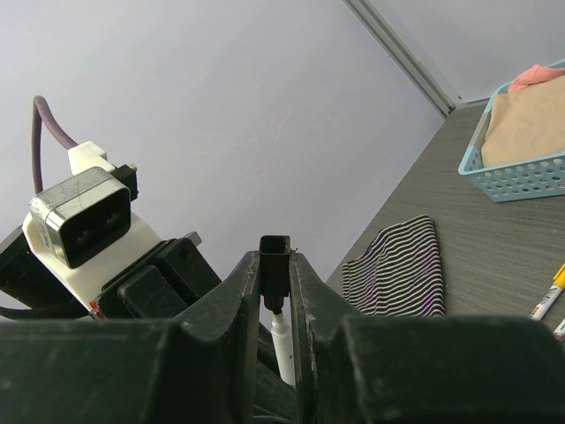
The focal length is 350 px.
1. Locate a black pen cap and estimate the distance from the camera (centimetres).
274,273, 13.8 centimetres
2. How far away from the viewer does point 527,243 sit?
approximately 46.6 centimetres
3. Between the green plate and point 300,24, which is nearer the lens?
not in the image
